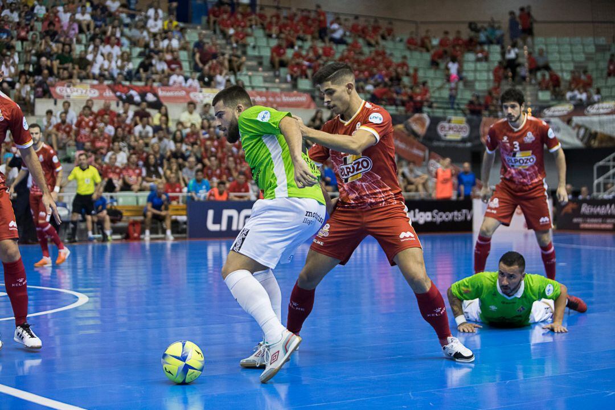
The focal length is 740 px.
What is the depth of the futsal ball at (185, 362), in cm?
471.9
